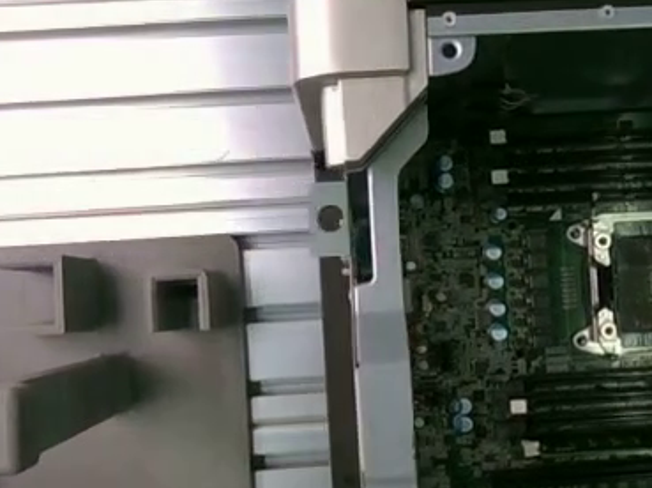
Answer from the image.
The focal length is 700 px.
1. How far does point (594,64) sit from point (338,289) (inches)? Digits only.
6.5
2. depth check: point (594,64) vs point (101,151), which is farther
point (101,151)
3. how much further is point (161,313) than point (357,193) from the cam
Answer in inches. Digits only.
4.6
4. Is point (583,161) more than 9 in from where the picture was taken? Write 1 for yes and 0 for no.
1
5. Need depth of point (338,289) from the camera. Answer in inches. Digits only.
14.2
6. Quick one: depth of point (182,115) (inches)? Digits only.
15.4
